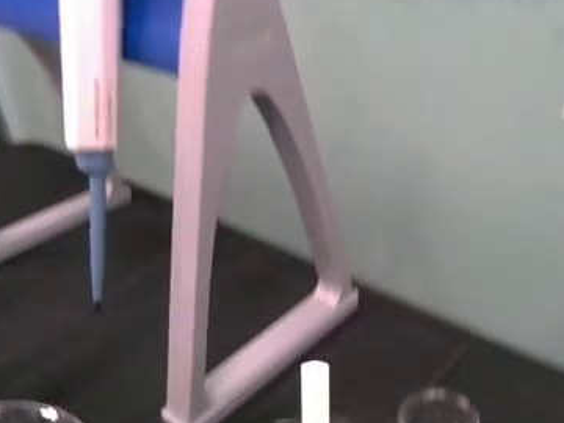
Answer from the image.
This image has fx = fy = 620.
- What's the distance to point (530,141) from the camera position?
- The camera is 24.7 inches from point (530,141).
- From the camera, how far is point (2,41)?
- Point (2,41) sits about 56.0 inches away.
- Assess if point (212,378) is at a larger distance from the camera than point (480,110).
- no
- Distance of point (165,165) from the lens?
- 43.3 inches from the camera.
